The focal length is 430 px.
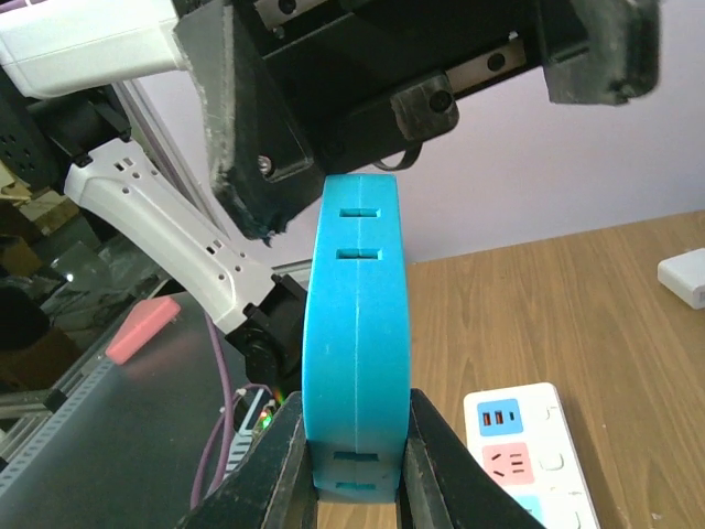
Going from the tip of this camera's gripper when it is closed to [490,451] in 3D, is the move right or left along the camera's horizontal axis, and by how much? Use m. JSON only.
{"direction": "right", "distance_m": 0.106}

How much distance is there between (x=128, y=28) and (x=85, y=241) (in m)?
4.311

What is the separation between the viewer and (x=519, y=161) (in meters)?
0.585

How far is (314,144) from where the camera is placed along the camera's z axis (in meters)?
0.157

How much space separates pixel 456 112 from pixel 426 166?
1.596 feet

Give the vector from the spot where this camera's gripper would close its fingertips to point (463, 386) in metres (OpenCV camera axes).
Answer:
(0.109, 0.088, 0.338)

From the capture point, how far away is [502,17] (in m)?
0.137

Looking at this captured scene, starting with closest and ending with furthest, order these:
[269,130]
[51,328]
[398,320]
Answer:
[398,320] < [269,130] < [51,328]

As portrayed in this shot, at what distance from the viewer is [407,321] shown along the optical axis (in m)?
0.068

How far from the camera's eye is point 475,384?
43.2cm

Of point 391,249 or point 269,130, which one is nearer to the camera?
point 391,249

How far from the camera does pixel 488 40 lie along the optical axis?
0.141 meters

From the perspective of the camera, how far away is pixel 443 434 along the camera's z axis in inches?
2.73

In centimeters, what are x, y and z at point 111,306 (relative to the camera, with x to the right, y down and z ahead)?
(-162.2, 27.2, 286.3)

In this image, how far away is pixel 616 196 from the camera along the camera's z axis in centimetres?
58.1

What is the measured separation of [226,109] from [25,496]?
2.193 ft

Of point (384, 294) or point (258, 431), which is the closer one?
point (384, 294)

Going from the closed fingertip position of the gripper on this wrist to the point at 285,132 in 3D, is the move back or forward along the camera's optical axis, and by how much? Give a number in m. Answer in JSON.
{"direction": "forward", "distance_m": 0.039}

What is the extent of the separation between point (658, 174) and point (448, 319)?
1.097 feet

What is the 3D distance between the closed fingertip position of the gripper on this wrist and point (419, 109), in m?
0.103

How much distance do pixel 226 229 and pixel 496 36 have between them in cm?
70.1

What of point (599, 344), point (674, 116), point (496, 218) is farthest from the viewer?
point (496, 218)

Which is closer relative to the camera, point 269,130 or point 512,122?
point 269,130

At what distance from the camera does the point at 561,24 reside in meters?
0.113

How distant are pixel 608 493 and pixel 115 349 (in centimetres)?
70.6

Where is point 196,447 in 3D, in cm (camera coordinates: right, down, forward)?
(-18.2, 21.0, 49.5)

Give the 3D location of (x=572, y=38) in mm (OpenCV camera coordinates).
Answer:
(57, -60, 112)
